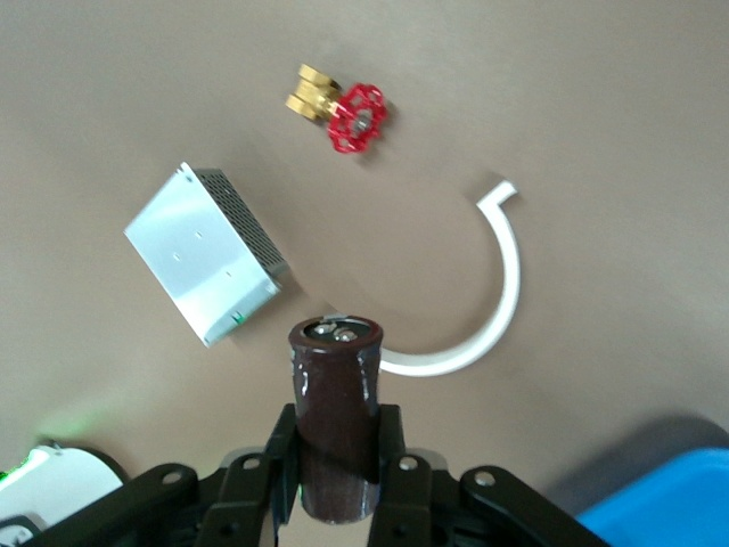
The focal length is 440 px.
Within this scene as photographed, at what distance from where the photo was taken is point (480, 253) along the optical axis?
33.9cm

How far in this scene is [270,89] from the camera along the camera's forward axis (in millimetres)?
362

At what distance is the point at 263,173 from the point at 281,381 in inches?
7.64

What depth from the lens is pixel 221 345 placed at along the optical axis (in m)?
0.437

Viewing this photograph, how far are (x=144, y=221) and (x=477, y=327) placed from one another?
30.0 centimetres

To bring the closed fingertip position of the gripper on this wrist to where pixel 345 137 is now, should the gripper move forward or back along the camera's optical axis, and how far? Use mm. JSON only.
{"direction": "forward", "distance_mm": 146}

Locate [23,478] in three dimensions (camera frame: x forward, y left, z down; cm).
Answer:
(50.7, 39.8, 23.1)

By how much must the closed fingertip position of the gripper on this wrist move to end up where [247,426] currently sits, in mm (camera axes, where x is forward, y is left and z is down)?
(286, 113, 90)

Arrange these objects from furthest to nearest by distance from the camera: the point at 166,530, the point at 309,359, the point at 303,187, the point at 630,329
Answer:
the point at 303,187
the point at 630,329
the point at 309,359
the point at 166,530

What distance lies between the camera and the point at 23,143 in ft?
1.500

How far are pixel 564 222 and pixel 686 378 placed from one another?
0.466 feet

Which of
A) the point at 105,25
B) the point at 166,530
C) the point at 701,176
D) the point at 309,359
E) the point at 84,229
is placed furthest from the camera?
the point at 84,229

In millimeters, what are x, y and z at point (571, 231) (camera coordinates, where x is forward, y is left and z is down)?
(315, -146, -33)

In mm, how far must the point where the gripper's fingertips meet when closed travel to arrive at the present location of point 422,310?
210

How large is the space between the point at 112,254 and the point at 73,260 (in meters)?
0.057

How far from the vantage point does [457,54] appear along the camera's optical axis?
0.313 meters

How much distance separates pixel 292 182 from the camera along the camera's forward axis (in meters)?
0.375

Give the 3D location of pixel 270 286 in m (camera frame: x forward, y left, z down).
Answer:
(0.360, 0.079, 0.007)

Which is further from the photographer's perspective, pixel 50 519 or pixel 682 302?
pixel 50 519

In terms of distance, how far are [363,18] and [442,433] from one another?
1.117ft

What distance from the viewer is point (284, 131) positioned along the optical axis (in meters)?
0.367

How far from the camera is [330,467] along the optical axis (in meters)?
0.135

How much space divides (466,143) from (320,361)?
247 mm

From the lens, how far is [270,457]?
0.122 meters

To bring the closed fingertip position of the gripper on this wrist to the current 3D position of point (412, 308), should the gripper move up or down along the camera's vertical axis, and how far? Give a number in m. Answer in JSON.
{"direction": "up", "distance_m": 0.037}

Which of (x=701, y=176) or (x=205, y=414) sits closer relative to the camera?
(x=701, y=176)

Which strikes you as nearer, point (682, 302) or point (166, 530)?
point (166, 530)
